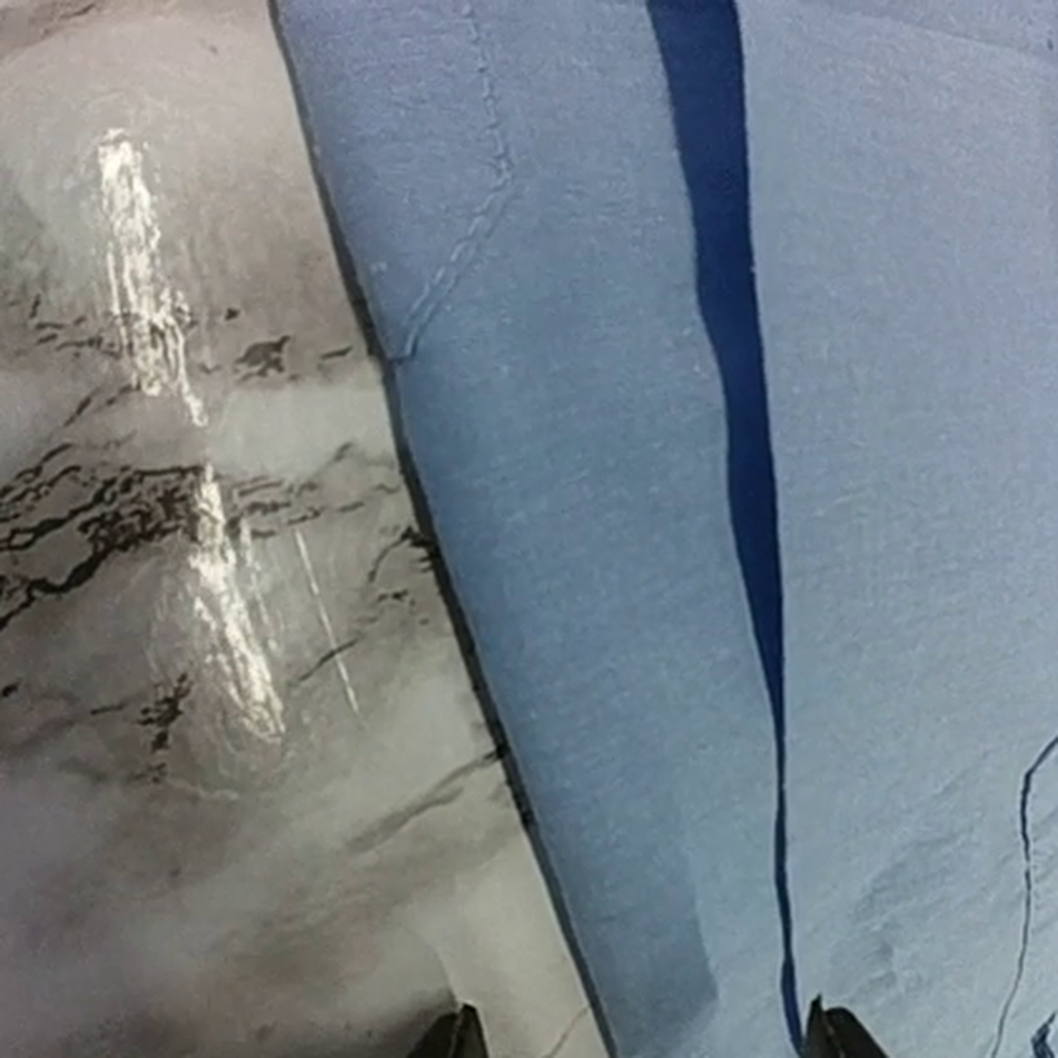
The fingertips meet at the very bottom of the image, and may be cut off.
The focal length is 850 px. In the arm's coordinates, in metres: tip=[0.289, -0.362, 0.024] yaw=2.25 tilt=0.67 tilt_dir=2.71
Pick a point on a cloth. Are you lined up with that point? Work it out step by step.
Cloth: pixel (826, 384)
Where the gripper would land, going straight down: (582, 999)
Error right in the picture ≈ 0.034 m
Error up in the picture ≈ 0.079 m
Picture right, in the arm's axes = (cos(yaw), sin(yaw)) = (cos(2.25), sin(2.25)) = (-0.628, 0.778)
Picture up, in the arm's axes = (-sin(yaw), cos(yaw)) = (-0.778, -0.628)
Move = error right × picture right + error up × picture up = 0.034 × (-0.628, 0.778) + 0.079 × (-0.778, -0.628) = (-0.083, -0.023) m
New position = tip + move = (0.289, -0.362) + (-0.083, -0.023) = (0.206, -0.385) m
Distance to move = √((-0.083)² + (-0.023)²) = 0.086 m
Lined up (within 0.02 m)? 0.086 ≥ 0.02, so no
